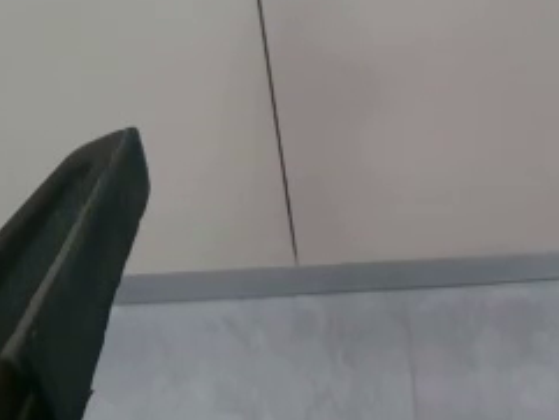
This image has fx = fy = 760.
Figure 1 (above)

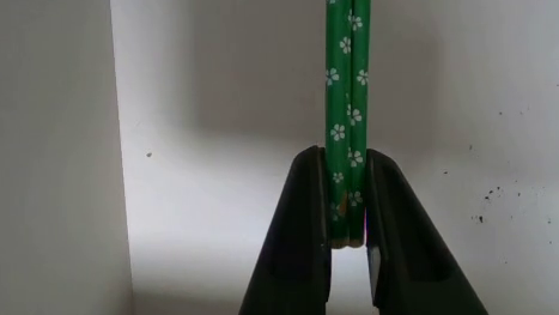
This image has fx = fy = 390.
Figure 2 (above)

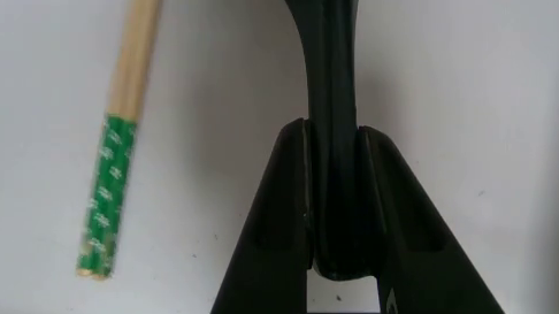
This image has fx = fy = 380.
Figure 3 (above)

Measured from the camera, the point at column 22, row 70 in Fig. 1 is 69 cm away.
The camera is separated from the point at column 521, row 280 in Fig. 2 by 16 cm.
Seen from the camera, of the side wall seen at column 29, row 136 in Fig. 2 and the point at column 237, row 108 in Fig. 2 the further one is the point at column 237, row 108 in Fig. 2.
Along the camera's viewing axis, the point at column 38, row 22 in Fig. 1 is 65 cm out.
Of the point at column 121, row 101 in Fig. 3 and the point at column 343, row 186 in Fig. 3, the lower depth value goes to the point at column 343, row 186 in Fig. 3.
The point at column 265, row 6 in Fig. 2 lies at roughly 15 cm from the camera.
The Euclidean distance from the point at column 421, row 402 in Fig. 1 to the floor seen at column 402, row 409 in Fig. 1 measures 2 cm.
